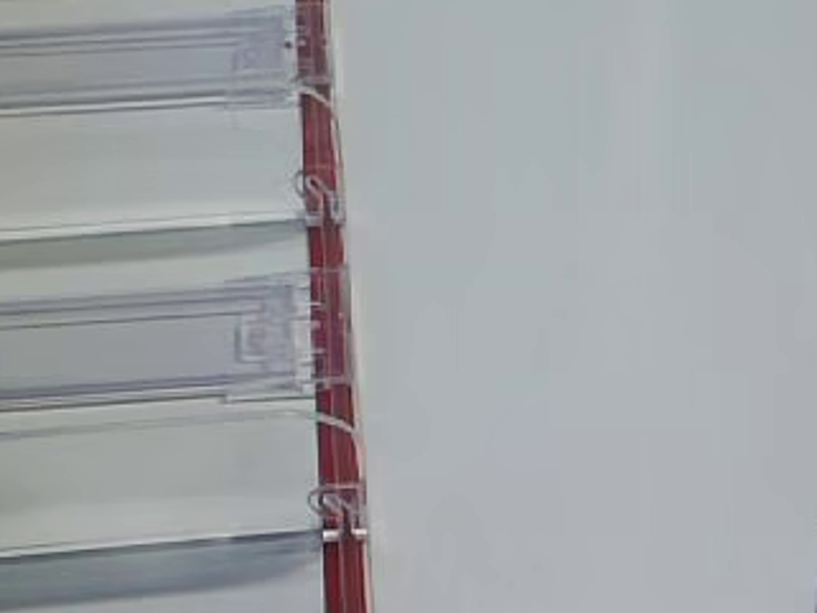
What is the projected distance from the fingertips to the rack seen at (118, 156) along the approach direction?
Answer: ~28.1 centimeters
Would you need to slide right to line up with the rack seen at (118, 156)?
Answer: nope
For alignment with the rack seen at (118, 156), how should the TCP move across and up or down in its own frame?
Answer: left: 8.6 centimeters, down: 3.7 centimeters
